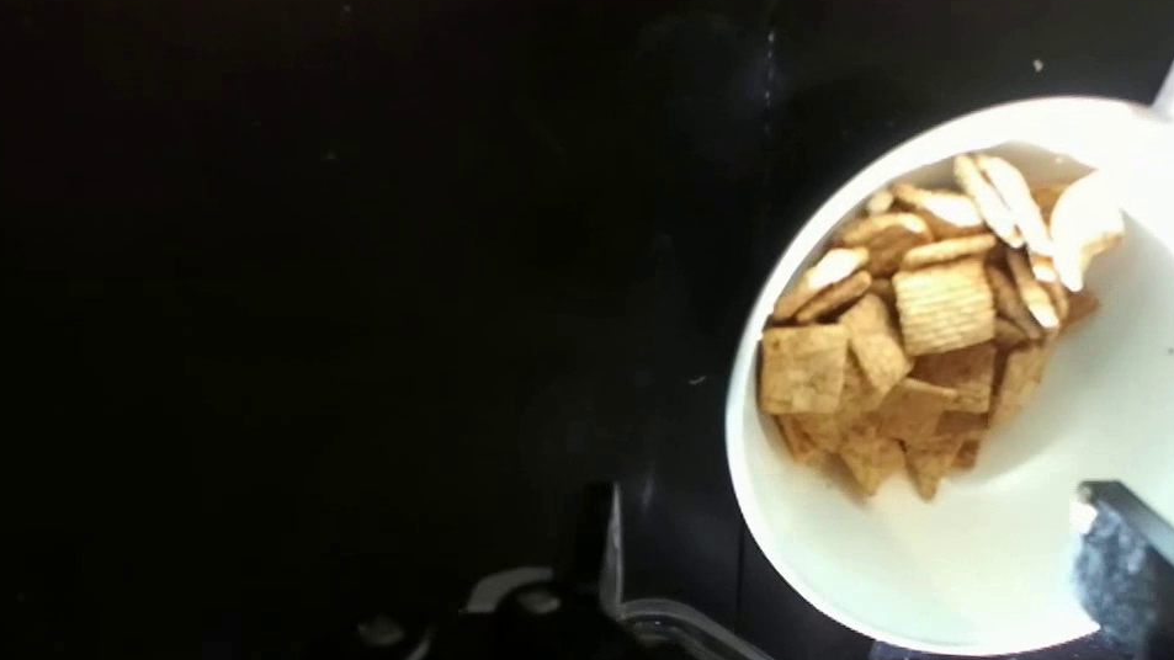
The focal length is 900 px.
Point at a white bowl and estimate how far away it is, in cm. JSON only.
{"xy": [935, 573], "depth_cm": 21.0}
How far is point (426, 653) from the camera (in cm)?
10.6
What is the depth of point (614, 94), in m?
0.208
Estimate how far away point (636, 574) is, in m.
0.258
